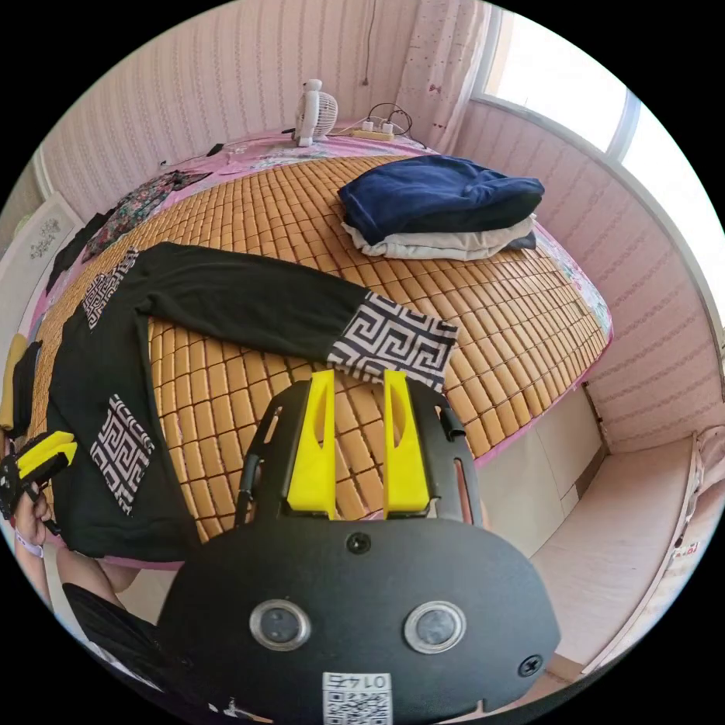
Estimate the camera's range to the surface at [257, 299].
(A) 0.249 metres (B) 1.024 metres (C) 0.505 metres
A
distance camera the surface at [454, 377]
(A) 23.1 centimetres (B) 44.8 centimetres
A
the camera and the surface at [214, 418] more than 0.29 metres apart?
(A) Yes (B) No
B
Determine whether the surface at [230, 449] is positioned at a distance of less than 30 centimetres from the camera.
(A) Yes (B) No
A
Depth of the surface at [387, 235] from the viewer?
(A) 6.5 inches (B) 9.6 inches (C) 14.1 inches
B
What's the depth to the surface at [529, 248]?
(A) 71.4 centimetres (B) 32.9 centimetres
B
